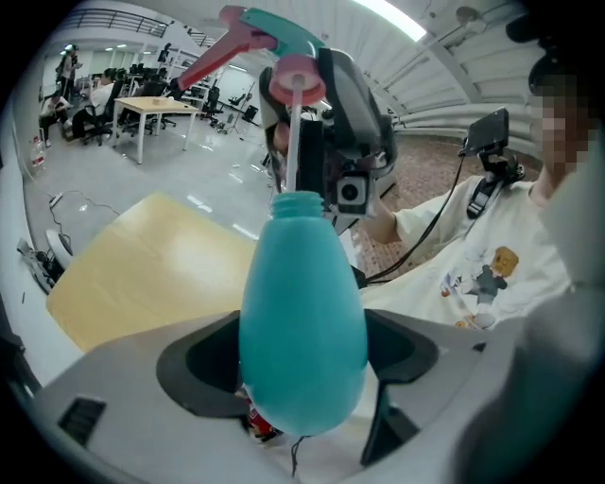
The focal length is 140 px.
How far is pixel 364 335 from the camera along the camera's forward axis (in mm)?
61

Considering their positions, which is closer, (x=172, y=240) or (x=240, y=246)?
(x=172, y=240)

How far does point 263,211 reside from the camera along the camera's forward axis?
210.2 cm

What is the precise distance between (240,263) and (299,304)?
0.53 m

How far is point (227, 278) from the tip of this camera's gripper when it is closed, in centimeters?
44.1

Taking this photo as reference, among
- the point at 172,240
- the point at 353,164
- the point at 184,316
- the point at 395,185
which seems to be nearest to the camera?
the point at 353,164

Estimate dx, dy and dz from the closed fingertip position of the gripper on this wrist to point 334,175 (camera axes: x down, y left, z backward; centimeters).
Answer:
(-12.5, -2.7, -3.3)

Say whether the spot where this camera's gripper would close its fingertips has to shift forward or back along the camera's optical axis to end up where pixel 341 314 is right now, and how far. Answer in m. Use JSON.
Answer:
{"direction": "back", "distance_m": 0.053}

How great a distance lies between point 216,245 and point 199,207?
4.362 ft

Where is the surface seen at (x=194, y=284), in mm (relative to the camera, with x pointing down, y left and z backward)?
(131, 332, -374)

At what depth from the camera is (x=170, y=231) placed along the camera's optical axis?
414mm

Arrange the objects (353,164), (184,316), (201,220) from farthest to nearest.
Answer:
(201,220) > (184,316) > (353,164)

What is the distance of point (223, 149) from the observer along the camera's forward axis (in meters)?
2.54

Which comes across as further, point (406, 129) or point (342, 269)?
point (406, 129)

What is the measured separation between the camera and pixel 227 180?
2023 millimetres

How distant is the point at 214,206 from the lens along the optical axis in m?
1.58

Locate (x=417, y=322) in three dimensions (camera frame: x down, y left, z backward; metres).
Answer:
(0.036, -0.051, -0.048)

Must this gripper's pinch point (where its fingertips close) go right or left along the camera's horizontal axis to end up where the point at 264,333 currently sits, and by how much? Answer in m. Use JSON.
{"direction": "left", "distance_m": 0.024}

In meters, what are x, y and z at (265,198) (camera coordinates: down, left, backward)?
(-0.753, 0.617, -2.341)

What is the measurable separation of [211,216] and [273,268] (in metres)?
1.77

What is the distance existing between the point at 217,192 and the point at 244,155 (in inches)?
69.26

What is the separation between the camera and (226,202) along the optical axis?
5.712 feet

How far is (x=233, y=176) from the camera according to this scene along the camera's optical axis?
86.28 inches

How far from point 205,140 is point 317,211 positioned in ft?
12.45

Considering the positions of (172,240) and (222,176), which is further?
(222,176)

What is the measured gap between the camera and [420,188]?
1.44m

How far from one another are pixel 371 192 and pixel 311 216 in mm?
98
